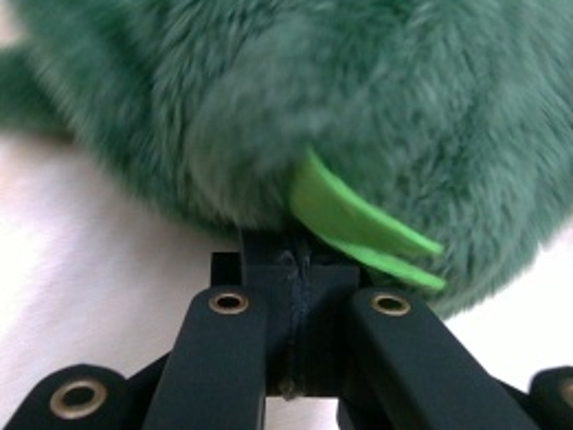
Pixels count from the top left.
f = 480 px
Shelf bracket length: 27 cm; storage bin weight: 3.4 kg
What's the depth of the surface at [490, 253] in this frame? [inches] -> Roughly 3.3 inches.
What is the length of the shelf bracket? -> The shelf bracket is 27 cm long.
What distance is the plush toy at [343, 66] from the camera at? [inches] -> Roughly 2.9 inches.
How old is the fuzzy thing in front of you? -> I can't tell its age from a photo.
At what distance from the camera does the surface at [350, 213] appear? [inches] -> Roughly 3.1 inches.
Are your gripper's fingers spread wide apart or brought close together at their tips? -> Close together
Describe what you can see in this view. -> A fuzzy dark green object, which looks like a plush toy, fills the upper part of the view and rests on a whitish surface. A bright green flap sticks out from its fur. The black gripper reaches in from the bottom, with its tips up against the fur.
